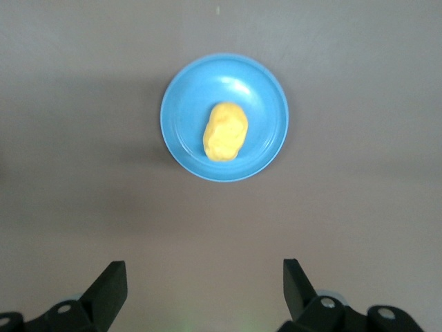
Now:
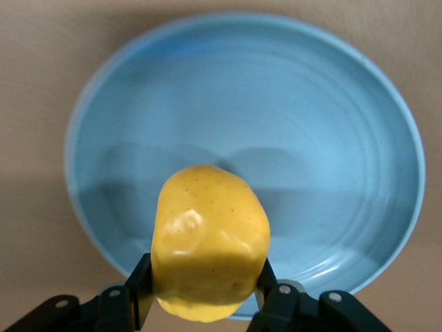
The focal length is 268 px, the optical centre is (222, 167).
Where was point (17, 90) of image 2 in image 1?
[138, 74]
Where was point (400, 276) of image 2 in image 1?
[296, 161]
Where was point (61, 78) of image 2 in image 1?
[159, 70]
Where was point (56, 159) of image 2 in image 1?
[147, 105]
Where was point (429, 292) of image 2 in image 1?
[309, 169]
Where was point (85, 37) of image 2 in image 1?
[173, 55]
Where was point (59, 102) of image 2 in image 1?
[155, 79]
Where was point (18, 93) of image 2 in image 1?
[139, 75]
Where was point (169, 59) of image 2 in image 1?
[205, 64]
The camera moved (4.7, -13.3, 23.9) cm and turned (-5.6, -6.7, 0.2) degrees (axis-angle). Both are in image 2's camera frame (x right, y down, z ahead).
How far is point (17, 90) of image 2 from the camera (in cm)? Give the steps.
Same point in image 1: (138, 74)
Lens distortion: small
Without the rotation = (138, 74) rotated by (5.6, 6.7, -0.2) degrees = (168, 47)
Disparity in x = 168 − 17 = 151 px
Pixels from centre = 168 − 222 = -54 px
Depth = (focal length × move right − pixels from centre × move ahead) ÷ disparity = (268 × 4.7 − (-54) × 23.9) ÷ 151 = (1259.6 − (-1290.6)) ÷ 151 = 2550.2 ÷ 151 = 16.9 cm
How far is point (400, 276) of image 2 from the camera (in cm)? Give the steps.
Same point in image 1: (296, 161)
Lens distortion: small
Without the rotation = (296, 161) rotated by (5.6, 6.7, -0.2) degrees = (332, 134)
Disparity in y = 134 − 276 = -142 px
Pixels from centre = 134 − 167 = -33 px
Depth = (focal length × move down − pixels from centre × move ahead) ÷ disparity = (268 × (-13.3) − (-33) × 23.9) ÷ (-142) = (-3564.4 − (-788.7)) ÷ (-142) = -2775.7 ÷ (-142) = 19.5 cm
